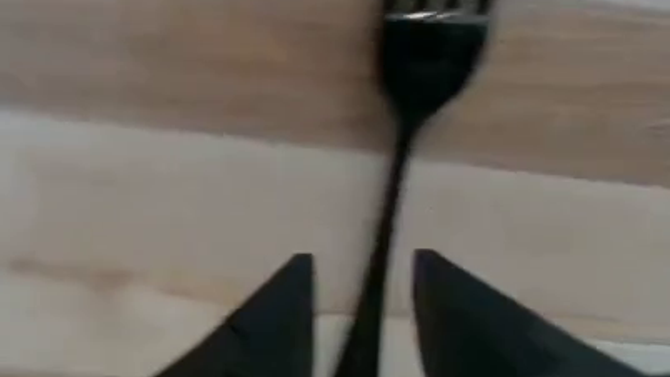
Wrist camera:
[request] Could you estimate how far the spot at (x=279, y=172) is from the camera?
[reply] About 14 cm
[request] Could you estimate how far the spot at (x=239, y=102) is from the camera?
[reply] About 13 cm
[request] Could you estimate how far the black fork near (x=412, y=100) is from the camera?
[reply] About 13 cm
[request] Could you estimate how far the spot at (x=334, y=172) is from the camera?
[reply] About 14 cm
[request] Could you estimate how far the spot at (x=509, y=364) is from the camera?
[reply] About 6 cm
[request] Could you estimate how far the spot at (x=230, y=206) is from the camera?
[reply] About 15 cm
